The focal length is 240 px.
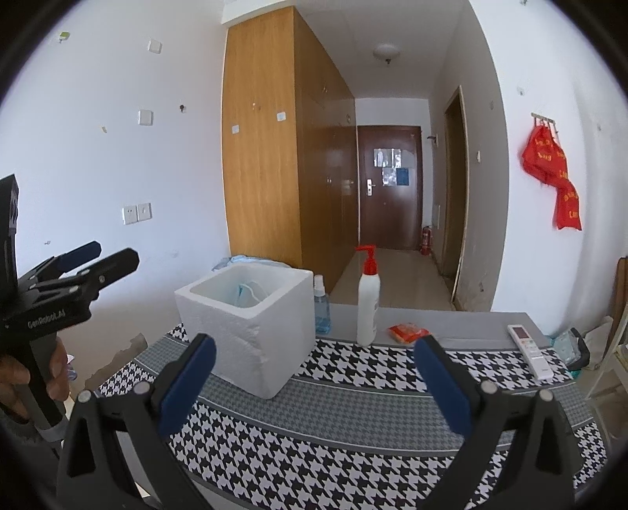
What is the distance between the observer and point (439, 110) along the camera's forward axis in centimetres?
229.2

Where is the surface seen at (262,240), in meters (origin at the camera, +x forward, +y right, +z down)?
(1.650, -0.362, -0.188)

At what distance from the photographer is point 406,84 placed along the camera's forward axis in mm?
2433

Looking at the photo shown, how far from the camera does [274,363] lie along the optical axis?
0.334 meters

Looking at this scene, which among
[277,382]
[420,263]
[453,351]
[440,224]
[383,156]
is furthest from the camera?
[383,156]

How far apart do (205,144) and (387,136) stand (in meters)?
2.950

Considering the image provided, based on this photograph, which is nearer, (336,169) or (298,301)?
(298,301)

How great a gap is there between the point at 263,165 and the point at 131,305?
1.169 m

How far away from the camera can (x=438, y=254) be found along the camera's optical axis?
2.881 meters

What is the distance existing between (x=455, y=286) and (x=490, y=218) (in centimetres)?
91.1

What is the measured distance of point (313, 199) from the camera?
173.3 cm

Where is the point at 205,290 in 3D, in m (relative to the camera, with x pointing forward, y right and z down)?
(0.397, -0.194, 0.042)

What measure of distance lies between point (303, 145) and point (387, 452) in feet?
5.317

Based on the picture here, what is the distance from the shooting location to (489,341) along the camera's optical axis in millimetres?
410

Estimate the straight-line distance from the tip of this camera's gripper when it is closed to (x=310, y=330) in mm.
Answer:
321

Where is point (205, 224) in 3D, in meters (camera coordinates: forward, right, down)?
(1.477, -0.726, -0.288)

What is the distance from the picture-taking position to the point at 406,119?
3063mm

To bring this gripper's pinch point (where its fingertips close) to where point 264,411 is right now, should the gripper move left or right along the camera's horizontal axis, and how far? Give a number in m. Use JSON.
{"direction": "left", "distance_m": 0.076}

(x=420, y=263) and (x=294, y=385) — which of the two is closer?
(x=294, y=385)

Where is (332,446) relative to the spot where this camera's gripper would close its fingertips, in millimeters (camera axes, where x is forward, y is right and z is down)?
(123, 23, 199)

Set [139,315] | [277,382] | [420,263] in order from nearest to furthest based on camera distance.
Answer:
[277,382] → [139,315] → [420,263]

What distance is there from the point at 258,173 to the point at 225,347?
4.600 ft

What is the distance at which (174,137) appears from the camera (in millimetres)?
1085

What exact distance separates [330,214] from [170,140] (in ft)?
4.943

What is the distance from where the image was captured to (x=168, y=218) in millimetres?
1174

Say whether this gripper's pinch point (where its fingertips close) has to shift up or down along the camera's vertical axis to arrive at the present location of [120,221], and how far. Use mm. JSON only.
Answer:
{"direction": "up", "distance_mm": 261}

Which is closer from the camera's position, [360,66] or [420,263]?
[360,66]
